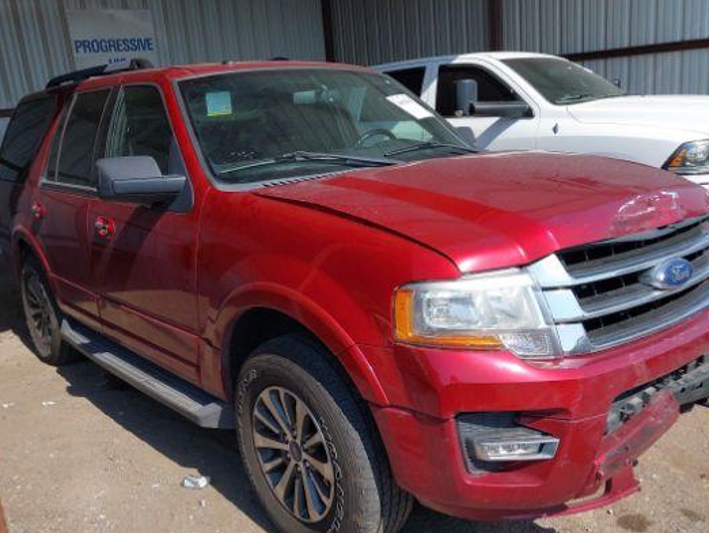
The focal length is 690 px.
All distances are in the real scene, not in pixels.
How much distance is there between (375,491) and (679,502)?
1.49 m

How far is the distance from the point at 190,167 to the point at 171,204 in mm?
192

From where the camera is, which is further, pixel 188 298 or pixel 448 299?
pixel 188 298

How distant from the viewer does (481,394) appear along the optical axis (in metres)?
2.09

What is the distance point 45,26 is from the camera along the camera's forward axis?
10.2m

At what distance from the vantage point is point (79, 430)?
4.07 meters

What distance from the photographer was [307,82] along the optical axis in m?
3.71

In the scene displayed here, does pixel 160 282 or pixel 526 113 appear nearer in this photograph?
pixel 160 282

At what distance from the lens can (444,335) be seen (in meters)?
2.14

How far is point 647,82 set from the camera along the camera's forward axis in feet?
31.0

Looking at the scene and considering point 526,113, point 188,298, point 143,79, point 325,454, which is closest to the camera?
point 325,454

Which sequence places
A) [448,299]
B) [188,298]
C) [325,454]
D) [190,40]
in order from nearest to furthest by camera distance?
[448,299] < [325,454] < [188,298] < [190,40]

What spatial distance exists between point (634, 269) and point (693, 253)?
0.45 m

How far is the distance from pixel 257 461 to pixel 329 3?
1196 cm

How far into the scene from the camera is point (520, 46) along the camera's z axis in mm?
10687

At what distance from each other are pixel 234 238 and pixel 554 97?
4555mm

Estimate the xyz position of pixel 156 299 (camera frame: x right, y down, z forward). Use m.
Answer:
(-0.96, 0.16, 3.33)

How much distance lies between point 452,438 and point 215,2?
36.3ft

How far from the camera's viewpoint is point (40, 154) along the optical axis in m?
4.67

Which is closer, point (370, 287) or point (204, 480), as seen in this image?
point (370, 287)

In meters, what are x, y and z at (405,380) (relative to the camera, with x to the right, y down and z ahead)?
(0.16, 0.35, 2.16)

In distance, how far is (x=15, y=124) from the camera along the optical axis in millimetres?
5331

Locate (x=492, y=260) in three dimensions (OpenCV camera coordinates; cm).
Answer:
(42, -2, 214)
